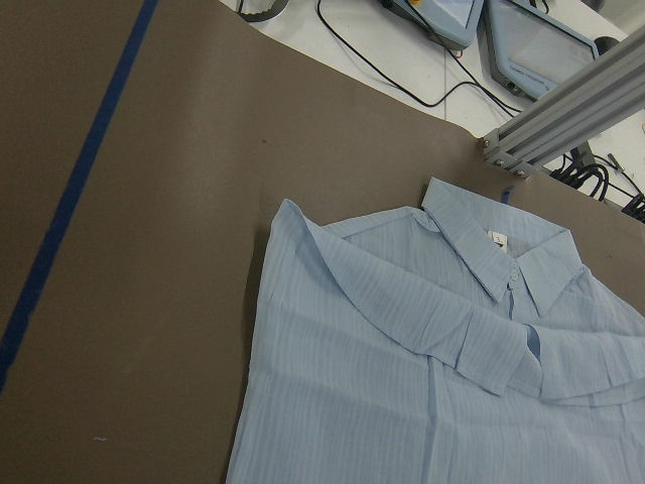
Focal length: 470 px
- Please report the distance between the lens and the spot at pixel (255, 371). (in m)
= 0.326
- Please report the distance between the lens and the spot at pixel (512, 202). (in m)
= 0.526
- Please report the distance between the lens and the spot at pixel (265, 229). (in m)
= 0.372
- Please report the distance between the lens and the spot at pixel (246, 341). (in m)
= 0.331
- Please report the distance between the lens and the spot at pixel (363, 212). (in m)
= 0.424
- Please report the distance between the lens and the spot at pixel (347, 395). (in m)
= 0.351
